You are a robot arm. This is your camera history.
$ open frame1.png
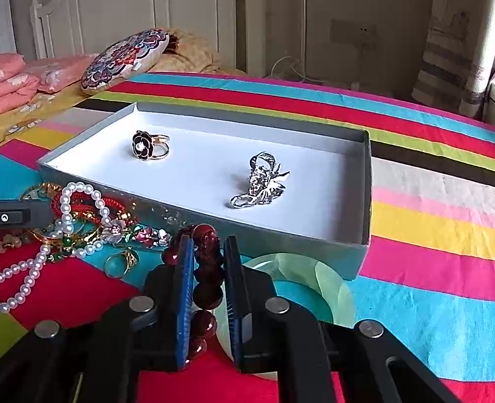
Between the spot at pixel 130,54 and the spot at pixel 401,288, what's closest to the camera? The spot at pixel 401,288
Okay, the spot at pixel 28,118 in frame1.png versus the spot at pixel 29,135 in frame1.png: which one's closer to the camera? The spot at pixel 29,135 in frame1.png
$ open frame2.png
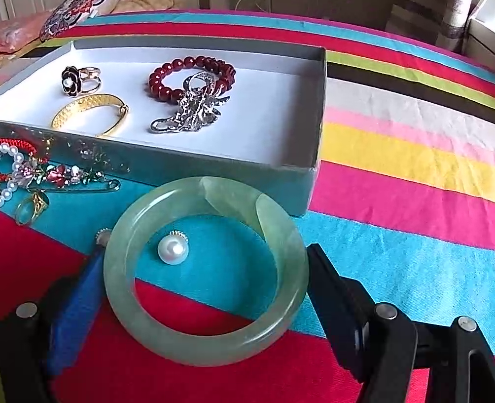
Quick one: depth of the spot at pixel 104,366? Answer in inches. 3.9in
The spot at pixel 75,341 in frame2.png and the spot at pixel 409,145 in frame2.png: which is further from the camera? The spot at pixel 409,145 in frame2.png
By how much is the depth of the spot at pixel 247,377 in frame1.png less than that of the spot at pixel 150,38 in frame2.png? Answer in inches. 5.2in
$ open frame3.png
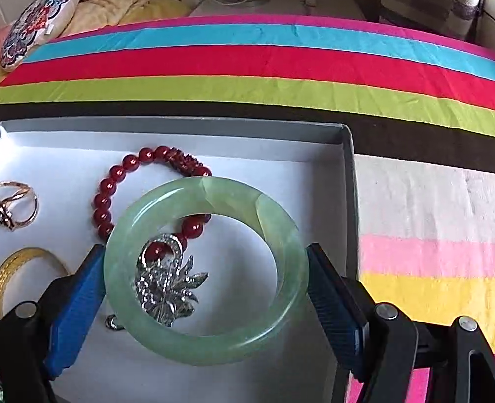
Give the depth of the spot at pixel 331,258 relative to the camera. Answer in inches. 5.9in
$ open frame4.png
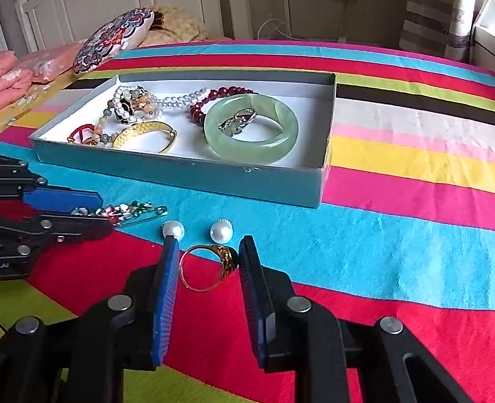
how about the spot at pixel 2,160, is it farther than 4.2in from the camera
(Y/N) Y
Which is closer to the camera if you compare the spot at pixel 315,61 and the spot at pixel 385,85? The spot at pixel 385,85
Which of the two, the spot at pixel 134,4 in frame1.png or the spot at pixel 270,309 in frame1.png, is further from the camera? The spot at pixel 134,4 in frame1.png
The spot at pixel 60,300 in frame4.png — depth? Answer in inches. 6.2in
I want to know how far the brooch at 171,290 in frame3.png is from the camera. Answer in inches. 5.3in
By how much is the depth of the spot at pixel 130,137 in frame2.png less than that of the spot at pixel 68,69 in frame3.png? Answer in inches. 4.9in
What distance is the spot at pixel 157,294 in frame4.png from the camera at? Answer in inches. 3.4in
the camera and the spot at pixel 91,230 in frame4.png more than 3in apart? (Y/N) Y
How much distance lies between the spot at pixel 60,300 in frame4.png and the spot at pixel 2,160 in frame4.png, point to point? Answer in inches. 4.5in
